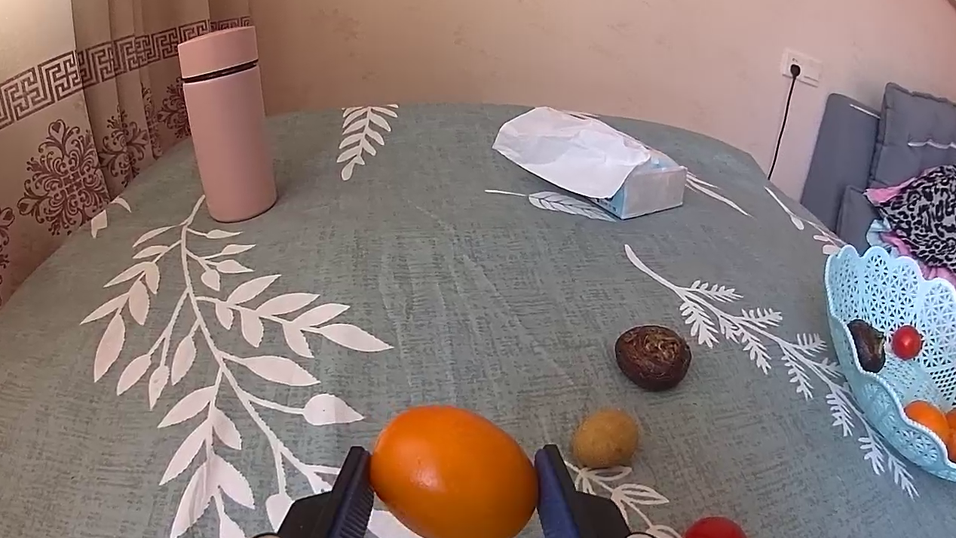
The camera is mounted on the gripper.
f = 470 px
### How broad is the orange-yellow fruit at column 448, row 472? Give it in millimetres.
Around 42mm

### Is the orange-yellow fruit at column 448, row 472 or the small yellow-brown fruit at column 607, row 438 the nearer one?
The orange-yellow fruit

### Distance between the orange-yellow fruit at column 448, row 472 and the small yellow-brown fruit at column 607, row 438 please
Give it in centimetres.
Around 10.2cm

